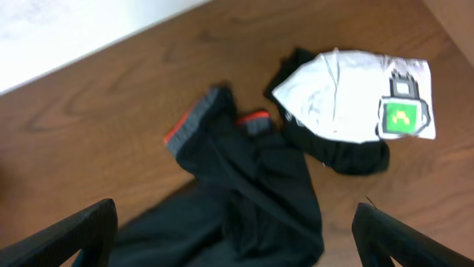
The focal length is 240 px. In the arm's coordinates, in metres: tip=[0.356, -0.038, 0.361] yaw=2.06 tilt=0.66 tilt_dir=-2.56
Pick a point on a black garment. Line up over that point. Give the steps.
Black garment: at (354, 159)
Where the gripper would land: (249, 195)
Gap right in the picture ≈ 0.178 m
Gap up in the picture ≈ 0.060 m
Picture right, in the arm's axes = (cos(yaw), sin(yaw)) = (cos(2.06), sin(2.06)) = (-0.470, 0.883)
Picture up, in the arm's axes = (-sin(yaw), cos(yaw)) = (-0.883, -0.470)
Move = gap right · picture right + gap up · picture up = 0.178 · (-0.470, 0.883) + 0.060 · (-0.883, -0.470) = (-0.137, 0.129) m
Target = tip + move = (0.356, -0.038) + (-0.137, 0.129) = (0.219, 0.091) m
Distance to move = √((-0.137)² + 0.129²) = 0.188 m
Lined up before the move (within 0.02 m)? 0.188 ≥ 0.02, so no
